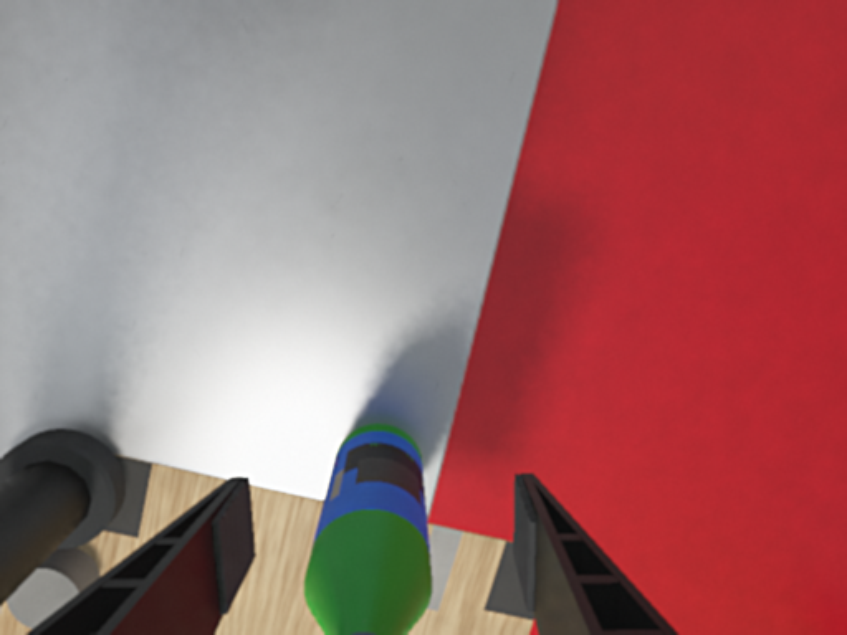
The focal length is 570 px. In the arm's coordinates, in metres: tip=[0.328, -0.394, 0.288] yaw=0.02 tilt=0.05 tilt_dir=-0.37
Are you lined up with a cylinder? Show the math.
Cylinder: at (53, 586)
Spot straight below the gripper: (395, 283)
Gap right in the picture ≈ -0.260 m
Gap up in the picture ≈ -0.216 m
Picture right, in the arm's axes = (cos(yaw), sin(yaw)) = (cos(0.02), sin(0.02)) = (1.000, 0.020)
Picture up, in the arm's axes = (-sin(yaw), cos(yaw)) = (-0.020, 1.000)
Move = gap right · picture right + gap up · picture up = -0.260 · (1.000, 0.020) + (-0.216) · (-0.020, 1.000) = (-0.256, -0.221) m
Goal = tip + move = (0.328, -0.394) + (-0.256, -0.221) = (0.072, -0.615) m
Length of the move = √((-0.256)² + (-0.221)²) = 0.338 m
Lined up (within 0.02 m)? 0.338 ≥ 0.02, so no
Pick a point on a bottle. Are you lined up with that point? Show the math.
Bottle: at (371, 538)
Spot straight below the gripper: (395, 283)
Gap right in the picture ≈ -0.014 m
Gap up in the picture ≈ -0.111 m
Picture right, in the arm's axes = (cos(yaw), sin(yaw)) = (cos(0.02), sin(0.02)) = (1.000, 0.020)
Picture up, in the arm's axes = (-sin(yaw), cos(yaw)) = (-0.020, 1.000)
Move = gap right · picture right + gap up · picture up = -0.014 · (1.000, 0.020) + (-0.111) · (-0.020, 1.000) = (-0.012, -0.111) m
Goal = tip + move = (0.328, -0.394) + (-0.012, -0.111) = (0.316, -0.505) m
Length of the move = √((-0.012)² + (-0.111)²) = 0.112 m
Lined up (within 0.02 m)? 0.112 ≥ 0.02, so no
